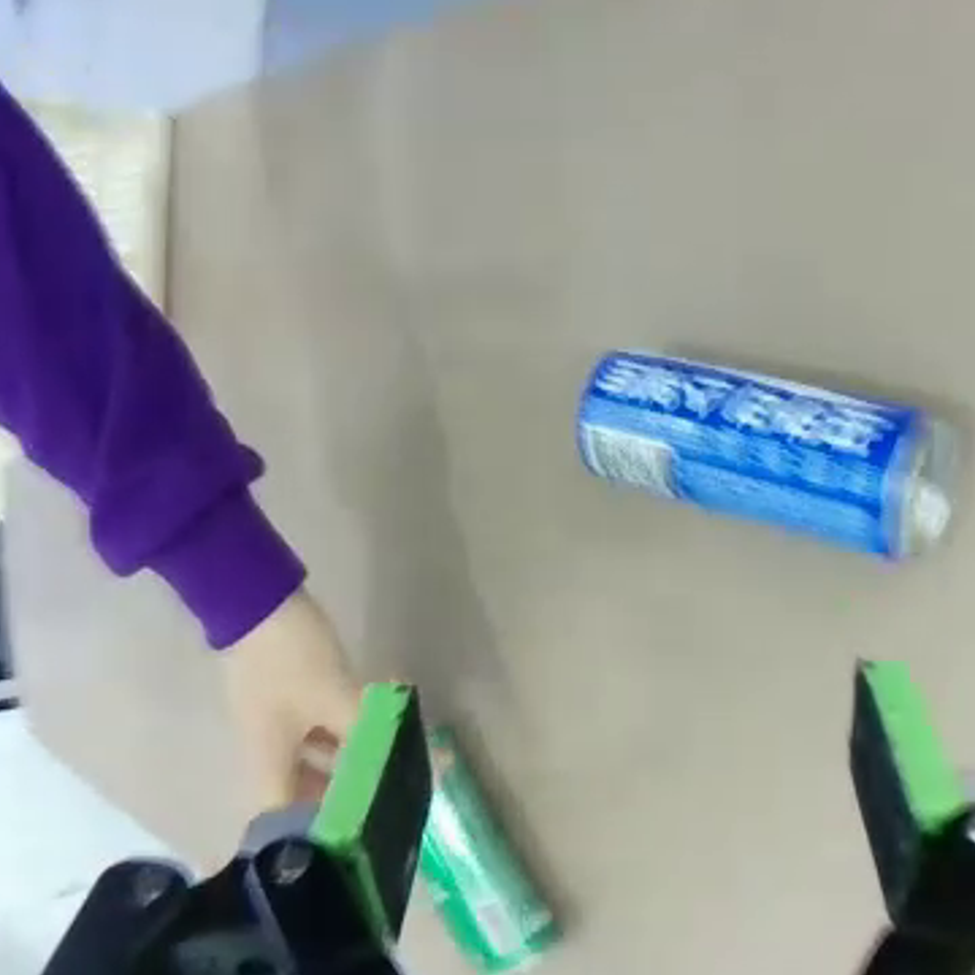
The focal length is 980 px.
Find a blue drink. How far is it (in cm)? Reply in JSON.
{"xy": [759, 450], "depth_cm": 31.3}
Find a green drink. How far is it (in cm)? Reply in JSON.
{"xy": [480, 884], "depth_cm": 41.7}
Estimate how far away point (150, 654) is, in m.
0.674
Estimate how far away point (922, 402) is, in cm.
32.3
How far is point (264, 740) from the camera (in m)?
0.390
